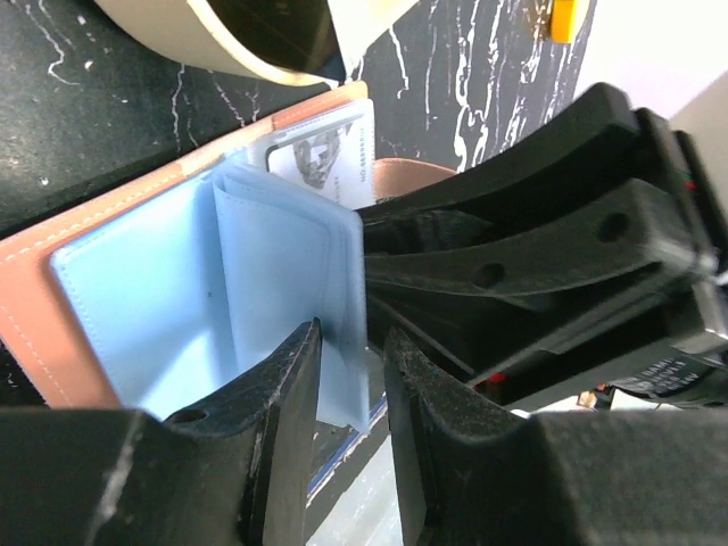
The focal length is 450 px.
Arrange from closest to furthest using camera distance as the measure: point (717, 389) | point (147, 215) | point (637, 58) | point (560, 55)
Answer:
point (147, 215), point (717, 389), point (560, 55), point (637, 58)

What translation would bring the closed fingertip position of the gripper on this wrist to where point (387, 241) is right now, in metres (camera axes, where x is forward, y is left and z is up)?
(0.007, -0.013, 0.031)

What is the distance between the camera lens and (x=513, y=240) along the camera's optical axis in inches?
4.79

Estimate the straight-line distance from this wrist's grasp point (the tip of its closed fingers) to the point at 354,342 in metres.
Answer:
0.008

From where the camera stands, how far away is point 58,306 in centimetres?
11.1

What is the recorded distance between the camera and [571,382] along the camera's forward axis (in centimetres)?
13.7

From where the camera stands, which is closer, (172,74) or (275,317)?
(172,74)

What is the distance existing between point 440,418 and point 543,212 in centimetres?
9.1

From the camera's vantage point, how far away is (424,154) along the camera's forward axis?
27.2 centimetres

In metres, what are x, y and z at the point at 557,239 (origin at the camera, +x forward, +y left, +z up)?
(0.113, -0.051, 0.009)

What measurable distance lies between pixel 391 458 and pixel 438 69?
34.1 centimetres

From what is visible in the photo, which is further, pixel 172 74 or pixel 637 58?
pixel 637 58

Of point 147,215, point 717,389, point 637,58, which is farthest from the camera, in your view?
point 637,58

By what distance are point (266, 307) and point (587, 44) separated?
613mm

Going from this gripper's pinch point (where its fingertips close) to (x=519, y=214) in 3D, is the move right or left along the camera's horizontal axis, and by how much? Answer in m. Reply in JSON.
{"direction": "right", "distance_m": 0.054}

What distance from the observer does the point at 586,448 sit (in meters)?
0.032

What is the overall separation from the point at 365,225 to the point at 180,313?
6.8cm

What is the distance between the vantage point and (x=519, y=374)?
0.154 metres

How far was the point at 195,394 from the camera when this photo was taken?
160 millimetres

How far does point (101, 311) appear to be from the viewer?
0.119 meters

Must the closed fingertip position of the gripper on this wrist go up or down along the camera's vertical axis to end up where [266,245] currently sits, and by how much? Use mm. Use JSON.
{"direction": "up", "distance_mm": 29}

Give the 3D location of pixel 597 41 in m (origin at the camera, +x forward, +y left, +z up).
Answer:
(0.582, -0.320, 0.310)

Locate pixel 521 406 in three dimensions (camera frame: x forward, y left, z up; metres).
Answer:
(0.154, -0.058, -0.045)

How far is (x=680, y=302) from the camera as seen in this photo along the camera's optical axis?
0.103 m

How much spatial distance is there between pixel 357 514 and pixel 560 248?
364 mm

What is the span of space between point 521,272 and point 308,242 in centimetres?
6.0
